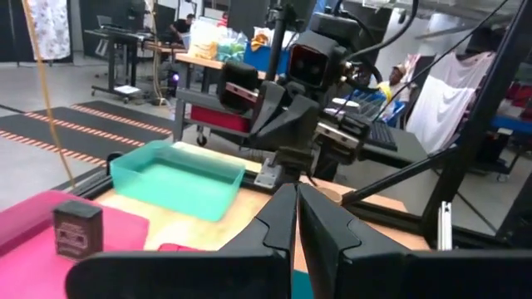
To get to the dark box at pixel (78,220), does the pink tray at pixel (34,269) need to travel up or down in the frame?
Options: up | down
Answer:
up
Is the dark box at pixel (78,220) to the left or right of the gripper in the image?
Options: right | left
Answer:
left
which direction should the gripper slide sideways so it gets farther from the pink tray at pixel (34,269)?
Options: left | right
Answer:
right
